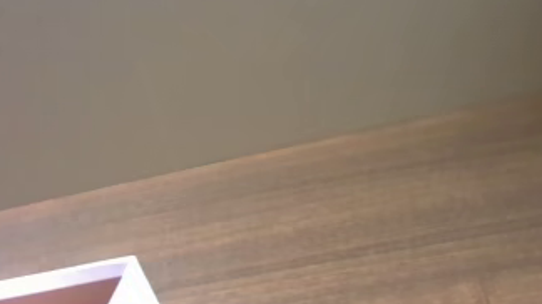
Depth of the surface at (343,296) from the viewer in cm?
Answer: 39.1 cm
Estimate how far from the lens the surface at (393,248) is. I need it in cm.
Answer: 42.3 cm
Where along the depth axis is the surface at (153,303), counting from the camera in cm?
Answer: 34.8 cm
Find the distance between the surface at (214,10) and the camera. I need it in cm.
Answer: 58.8 cm
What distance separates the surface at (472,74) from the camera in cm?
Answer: 59.4 cm
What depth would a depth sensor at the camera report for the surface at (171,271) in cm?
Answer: 48.8 cm
